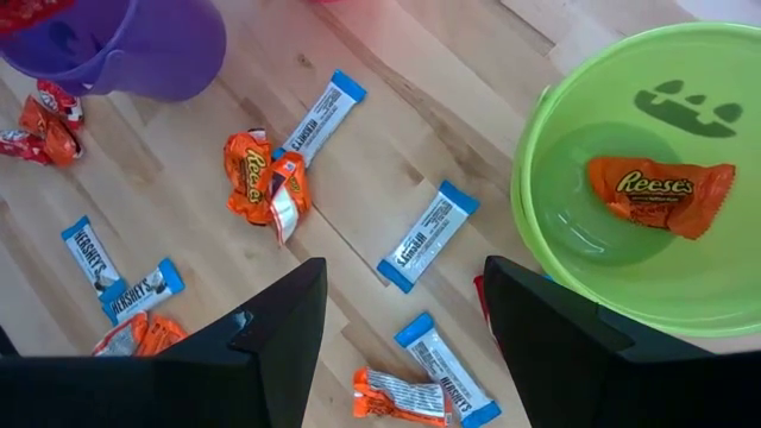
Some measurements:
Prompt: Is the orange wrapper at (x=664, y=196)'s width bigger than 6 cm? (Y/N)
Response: N

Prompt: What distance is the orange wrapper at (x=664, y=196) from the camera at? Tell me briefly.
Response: Estimated at 26 cm.

